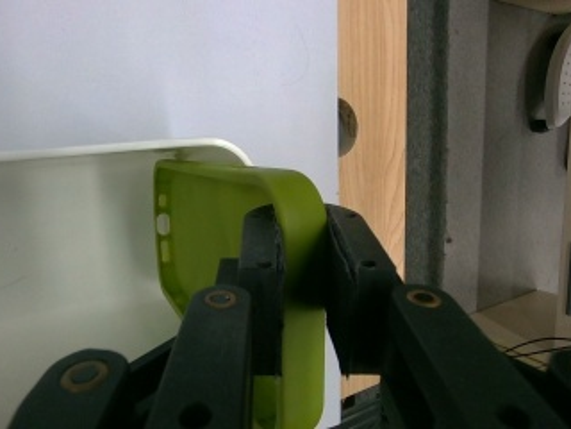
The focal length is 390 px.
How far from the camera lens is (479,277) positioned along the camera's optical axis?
59.67 inches

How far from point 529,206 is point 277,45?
170.9cm

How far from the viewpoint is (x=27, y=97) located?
192mm

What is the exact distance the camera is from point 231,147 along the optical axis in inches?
5.96

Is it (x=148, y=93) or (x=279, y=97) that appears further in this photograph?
(x=279, y=97)

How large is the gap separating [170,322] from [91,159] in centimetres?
11.0

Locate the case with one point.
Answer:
(229, 215)

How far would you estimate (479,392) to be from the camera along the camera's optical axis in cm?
5.0

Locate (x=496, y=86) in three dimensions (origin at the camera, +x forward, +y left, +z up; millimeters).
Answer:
(1445, -768, 466)

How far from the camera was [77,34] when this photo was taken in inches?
7.91

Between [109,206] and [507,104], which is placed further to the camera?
[507,104]

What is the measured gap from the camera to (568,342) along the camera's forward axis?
1.131m

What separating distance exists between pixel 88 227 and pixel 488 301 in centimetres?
165.6

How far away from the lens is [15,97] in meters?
0.189

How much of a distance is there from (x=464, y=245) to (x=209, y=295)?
1.534m

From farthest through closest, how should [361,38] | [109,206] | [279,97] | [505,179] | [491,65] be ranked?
[505,179], [491,65], [361,38], [279,97], [109,206]

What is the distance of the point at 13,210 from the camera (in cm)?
19.3

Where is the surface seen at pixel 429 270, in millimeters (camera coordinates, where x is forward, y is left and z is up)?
(1360, -492, -194)
